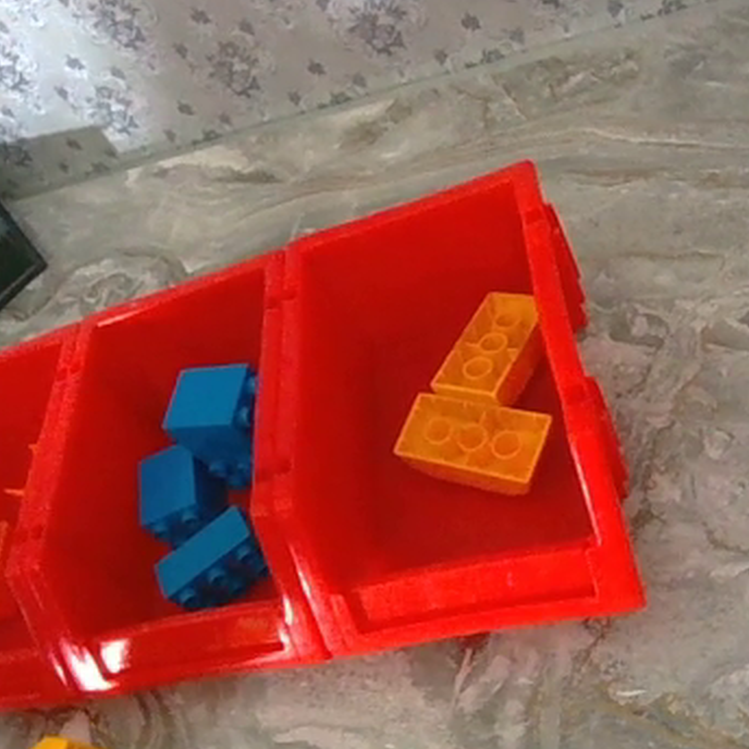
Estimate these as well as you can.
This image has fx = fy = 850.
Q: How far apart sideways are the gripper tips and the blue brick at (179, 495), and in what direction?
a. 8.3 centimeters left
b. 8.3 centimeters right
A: a
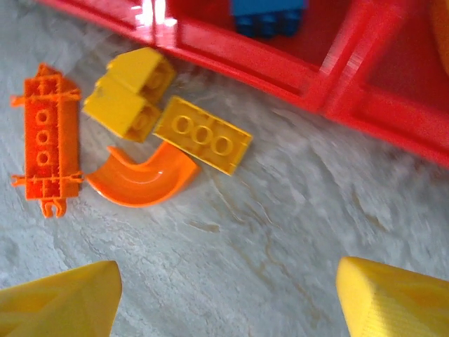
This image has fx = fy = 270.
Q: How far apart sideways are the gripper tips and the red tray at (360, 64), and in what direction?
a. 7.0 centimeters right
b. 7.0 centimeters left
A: a
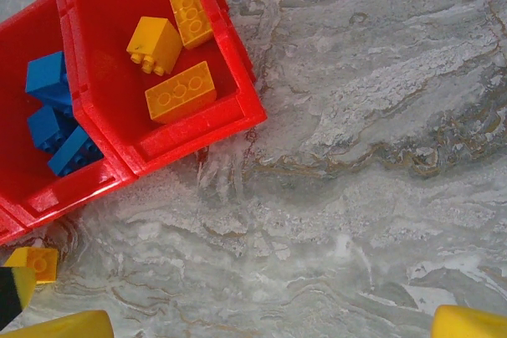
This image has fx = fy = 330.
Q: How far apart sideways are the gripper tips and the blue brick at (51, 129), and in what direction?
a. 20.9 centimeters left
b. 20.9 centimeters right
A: a
